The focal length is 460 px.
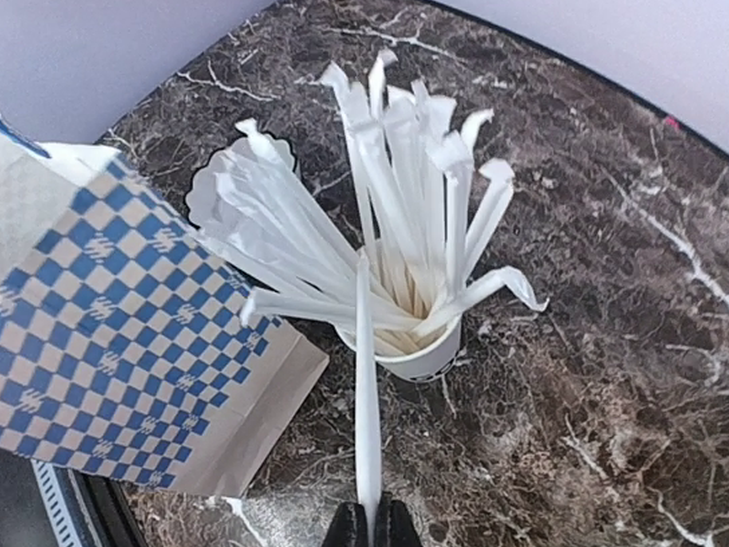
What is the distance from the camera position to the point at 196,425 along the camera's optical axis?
0.923ft

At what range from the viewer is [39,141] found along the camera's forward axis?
672 mm

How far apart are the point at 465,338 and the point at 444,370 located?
0.034 meters

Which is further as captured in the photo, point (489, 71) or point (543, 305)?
point (489, 71)

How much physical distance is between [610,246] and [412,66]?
0.345 meters

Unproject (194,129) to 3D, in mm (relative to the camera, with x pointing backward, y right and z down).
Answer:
(-627, -251, -214)

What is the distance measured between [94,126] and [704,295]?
95.4cm

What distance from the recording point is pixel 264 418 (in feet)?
1.120

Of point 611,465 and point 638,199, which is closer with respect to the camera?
point 611,465

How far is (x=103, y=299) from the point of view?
0.651 feet

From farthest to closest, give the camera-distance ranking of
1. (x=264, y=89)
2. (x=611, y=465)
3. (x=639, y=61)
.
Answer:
(x=264, y=89) → (x=639, y=61) → (x=611, y=465)

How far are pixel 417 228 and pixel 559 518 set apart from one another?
0.242m

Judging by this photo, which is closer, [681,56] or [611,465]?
[611,465]

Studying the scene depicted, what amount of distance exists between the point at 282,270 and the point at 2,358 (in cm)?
14.7

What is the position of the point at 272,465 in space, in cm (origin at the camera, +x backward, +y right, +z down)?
(-36.8, -8.0, 16.6)

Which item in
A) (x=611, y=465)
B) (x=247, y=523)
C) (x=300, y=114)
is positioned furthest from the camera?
(x=300, y=114)

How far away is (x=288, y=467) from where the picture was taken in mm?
365

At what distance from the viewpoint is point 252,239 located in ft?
0.734

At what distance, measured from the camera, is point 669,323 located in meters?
0.329

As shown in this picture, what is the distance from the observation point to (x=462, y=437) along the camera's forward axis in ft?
1.112

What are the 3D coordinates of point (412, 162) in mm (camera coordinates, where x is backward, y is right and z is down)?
(-222, 23, -55)

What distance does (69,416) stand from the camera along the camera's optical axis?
0.628 feet

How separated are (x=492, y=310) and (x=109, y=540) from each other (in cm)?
44.8
